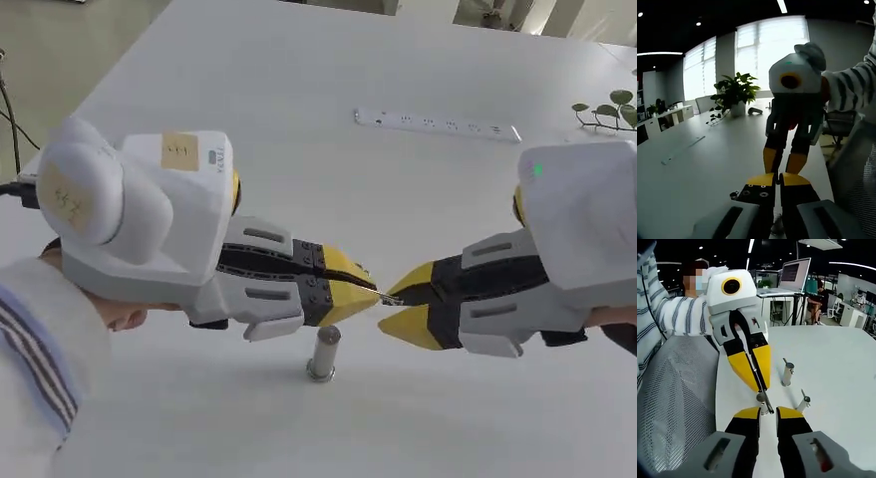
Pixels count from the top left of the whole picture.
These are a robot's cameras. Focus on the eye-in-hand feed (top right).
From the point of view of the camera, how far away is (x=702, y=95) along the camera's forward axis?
333.5 centimetres

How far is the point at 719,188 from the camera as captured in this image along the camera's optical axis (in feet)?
0.826

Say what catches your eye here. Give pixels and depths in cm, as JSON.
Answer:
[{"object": "potted plant", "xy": [736, 93], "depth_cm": 89.6}]

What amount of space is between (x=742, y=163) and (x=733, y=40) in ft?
9.964

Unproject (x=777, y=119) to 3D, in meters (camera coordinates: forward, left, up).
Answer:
(0.174, -0.031, -0.001)

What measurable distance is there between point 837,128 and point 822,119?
4.527 feet

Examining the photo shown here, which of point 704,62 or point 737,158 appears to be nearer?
point 737,158

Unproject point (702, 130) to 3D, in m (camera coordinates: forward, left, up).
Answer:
(0.707, 0.356, -0.068)

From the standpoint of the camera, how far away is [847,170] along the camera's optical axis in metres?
0.189

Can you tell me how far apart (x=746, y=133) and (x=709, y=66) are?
3181 mm

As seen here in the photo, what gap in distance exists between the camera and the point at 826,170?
0.828 feet

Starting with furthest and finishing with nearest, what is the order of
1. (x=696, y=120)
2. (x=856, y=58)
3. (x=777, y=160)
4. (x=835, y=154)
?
1. (x=856, y=58)
2. (x=835, y=154)
3. (x=696, y=120)
4. (x=777, y=160)

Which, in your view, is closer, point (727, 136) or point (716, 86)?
point (727, 136)

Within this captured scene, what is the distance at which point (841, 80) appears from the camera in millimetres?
177

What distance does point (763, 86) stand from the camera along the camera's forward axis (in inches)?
99.71

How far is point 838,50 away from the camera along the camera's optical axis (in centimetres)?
165.8

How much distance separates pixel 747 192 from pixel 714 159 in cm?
34.9

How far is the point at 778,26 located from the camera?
200.5 cm
